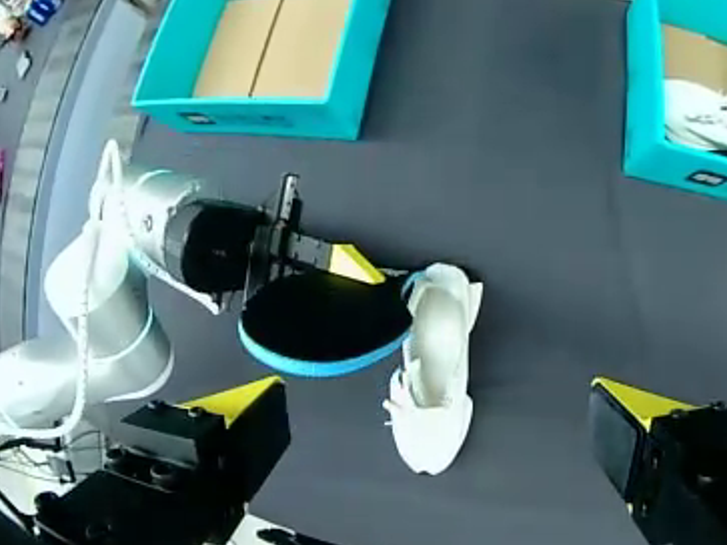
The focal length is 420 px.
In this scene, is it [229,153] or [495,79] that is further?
[229,153]

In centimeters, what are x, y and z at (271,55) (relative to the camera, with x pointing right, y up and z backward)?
(-17.7, 37.4, -66.2)

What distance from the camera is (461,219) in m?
0.570

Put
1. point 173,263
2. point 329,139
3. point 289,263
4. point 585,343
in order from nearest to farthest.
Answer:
point 173,263 < point 289,263 < point 585,343 < point 329,139

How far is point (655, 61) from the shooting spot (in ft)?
1.231

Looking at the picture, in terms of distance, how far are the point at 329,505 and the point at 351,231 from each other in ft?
1.456

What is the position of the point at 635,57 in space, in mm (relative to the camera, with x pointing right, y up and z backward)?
(384, 310, -455)

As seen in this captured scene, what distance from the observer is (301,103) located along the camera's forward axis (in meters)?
0.493

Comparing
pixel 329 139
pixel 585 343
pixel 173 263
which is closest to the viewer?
pixel 173 263

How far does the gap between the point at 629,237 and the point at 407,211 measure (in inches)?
12.70

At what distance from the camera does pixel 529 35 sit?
0.544 meters

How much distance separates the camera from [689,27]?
17.59 inches

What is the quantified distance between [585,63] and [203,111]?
1.940ft

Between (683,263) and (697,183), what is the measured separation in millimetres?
120

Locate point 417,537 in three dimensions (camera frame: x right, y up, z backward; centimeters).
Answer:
(6.6, -42.6, -57.4)

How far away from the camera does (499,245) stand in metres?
0.555

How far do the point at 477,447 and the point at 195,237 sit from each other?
0.475 meters

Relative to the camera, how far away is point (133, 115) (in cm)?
76.5

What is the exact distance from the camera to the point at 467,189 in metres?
0.568

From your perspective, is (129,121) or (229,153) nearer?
(229,153)

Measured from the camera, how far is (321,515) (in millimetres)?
619

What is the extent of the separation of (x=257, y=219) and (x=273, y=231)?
0.057ft

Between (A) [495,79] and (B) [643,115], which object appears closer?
(B) [643,115]
